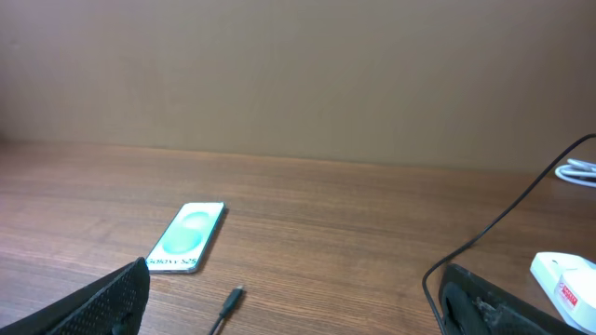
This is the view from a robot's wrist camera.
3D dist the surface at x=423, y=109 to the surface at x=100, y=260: 55.8cm.
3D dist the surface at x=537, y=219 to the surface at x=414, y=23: 35.2cm.
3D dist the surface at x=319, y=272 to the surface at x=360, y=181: 23.4cm.
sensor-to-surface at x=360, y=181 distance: 54.5cm.
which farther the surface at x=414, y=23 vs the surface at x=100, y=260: The surface at x=414, y=23.
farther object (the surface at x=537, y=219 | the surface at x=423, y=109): The surface at x=423, y=109.
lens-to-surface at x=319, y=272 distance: 35.0cm.
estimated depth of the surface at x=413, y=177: 55.7cm.
